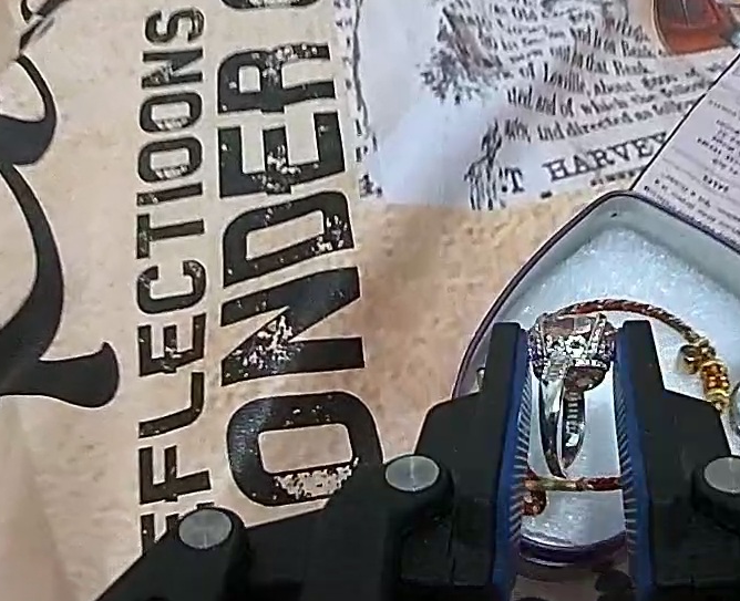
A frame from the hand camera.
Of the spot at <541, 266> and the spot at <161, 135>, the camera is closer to the spot at <541, 266>.
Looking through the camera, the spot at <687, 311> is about 6.5 inches away.
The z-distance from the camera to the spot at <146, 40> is 9.0 inches.
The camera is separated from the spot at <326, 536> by 3.0 inches.
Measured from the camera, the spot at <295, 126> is 8.6 inches away.
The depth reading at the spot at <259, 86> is 8.8 inches.
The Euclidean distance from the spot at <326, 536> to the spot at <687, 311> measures 5.0 inches.
